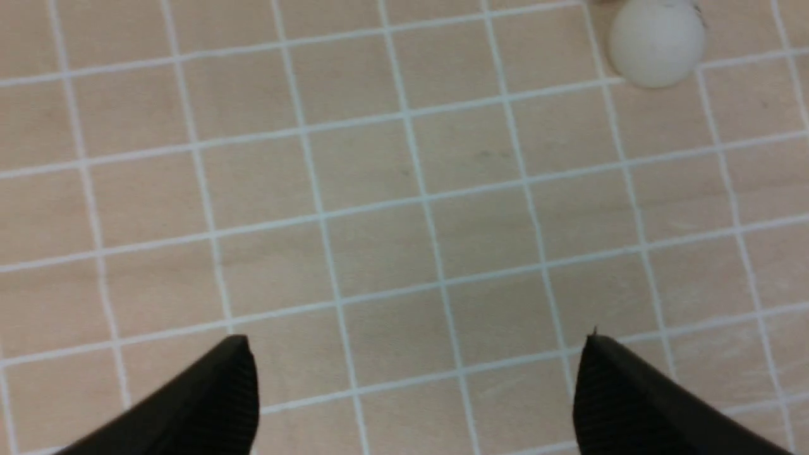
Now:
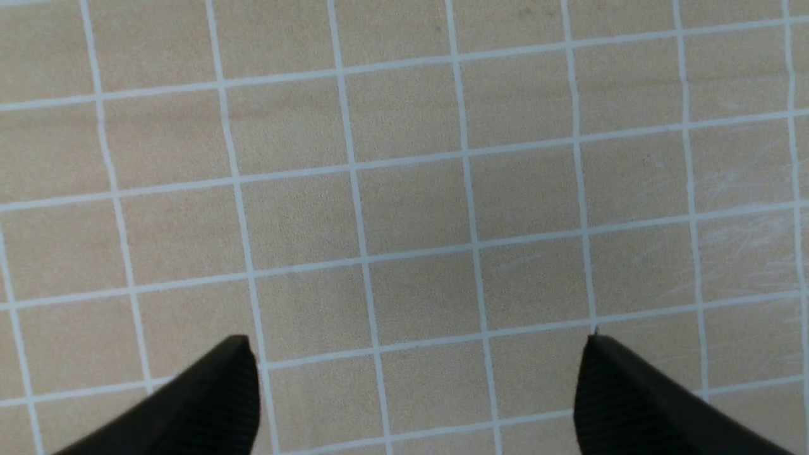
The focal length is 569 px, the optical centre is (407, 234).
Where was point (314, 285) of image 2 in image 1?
[302, 420]
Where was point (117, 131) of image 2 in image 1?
[116, 283]
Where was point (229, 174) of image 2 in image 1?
[222, 317]
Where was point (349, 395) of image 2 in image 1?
out of view
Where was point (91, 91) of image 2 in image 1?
[92, 248]
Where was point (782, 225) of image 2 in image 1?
[748, 334]
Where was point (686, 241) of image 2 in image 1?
[658, 354]
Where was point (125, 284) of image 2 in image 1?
hidden
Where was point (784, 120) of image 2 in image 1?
[732, 236]
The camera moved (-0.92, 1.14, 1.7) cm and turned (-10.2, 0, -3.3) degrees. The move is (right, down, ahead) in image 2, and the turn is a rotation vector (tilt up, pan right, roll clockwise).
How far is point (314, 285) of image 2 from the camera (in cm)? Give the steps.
Match in image 1: (302, 420)
Lens distortion: small
With the camera's turn undone = (302, 420) rotated by (10.2, 0, 3.3) degrees = (299, 307)
Disparity in y = 307 - 285 = 22 px
Pixels from centre = 307 - 234 = 73 px
Depth = (focal length * move down - pixels from centre * move ahead) / disparity = (569 * 1.14 - 73 * 1.7) / 22 = (648.66 - 124.1) / 22 = 524.56 / 22 = 23.8 cm
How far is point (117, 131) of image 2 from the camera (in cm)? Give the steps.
Match in image 1: (116, 283)
Lens distortion: small
With the camera's turn undone = (116, 283) rotated by (10.2, 0, 3.3) degrees = (116, 165)
Disparity in y = 165 - 131 = 34 px
Pixels from centre = 165 - 234 = -69 px
Depth = (focal length * move down - pixels from centre * move ahead) / disparity = (569 * 1.14 - (-69) * 1.7) / 34 = (648.66 - (-117.3)) / 34 = 765.96 / 34 = 22.5 cm
